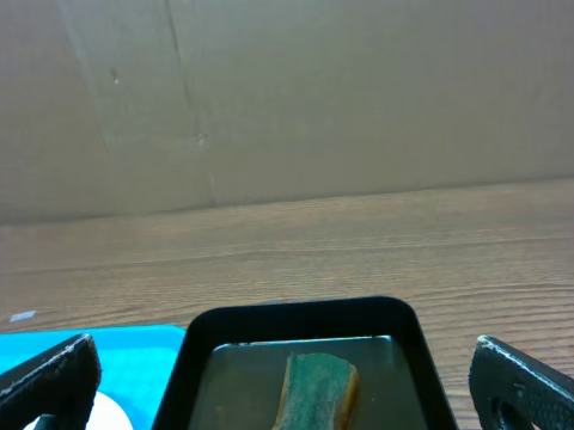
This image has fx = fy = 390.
**In this picture, how far from the camera is point 557,160?**
I'd say 589 mm.

**In this picture, how far from the camera is point 229,281?**
I'd say 452 mm.

**In this picture, how far from the camera is point 19,238?**
I'd say 626 mm.

**In this picture, how far from the camera is point 139,200?**
I'd say 643 mm.

**In this picture, how far from the camera is point 557,84?**
I'd say 536 mm.

**In this picture, how far from the camera is point 83,281?**
I'd say 486 mm.

**distance camera point 57,258**
Looks like 550 mm.

**Point 83,281 from point 229,281, distance?**
It's about 193 mm.

